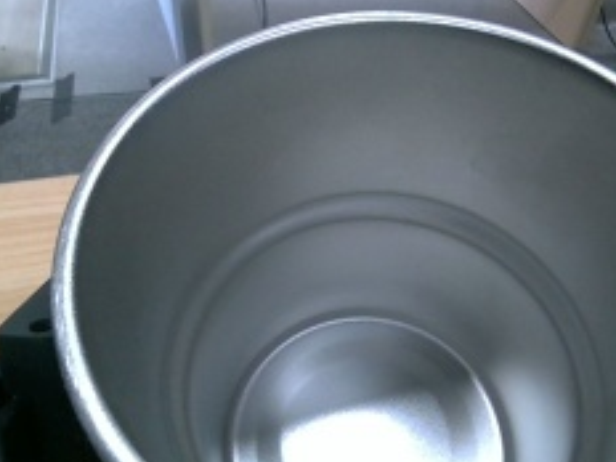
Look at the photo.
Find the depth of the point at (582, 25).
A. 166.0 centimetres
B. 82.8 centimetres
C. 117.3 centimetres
A. 166.0 centimetres
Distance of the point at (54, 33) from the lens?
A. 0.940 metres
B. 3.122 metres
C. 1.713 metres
C. 1.713 metres
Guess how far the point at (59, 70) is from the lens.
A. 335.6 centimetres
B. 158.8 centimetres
B. 158.8 centimetres
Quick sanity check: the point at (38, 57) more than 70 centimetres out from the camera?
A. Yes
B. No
A. Yes
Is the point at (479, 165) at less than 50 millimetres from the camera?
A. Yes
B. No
B. No
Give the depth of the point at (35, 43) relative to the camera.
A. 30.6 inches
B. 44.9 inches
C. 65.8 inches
C. 65.8 inches
